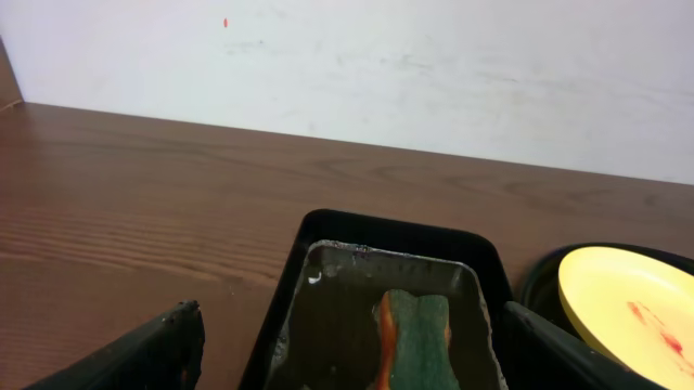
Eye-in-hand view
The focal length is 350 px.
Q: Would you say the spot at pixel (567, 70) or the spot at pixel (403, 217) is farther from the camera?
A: the spot at pixel (567, 70)
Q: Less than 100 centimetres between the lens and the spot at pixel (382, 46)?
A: yes
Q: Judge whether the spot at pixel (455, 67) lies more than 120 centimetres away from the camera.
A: no
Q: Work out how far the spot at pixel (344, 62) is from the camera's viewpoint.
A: roughly 53.0 centimetres
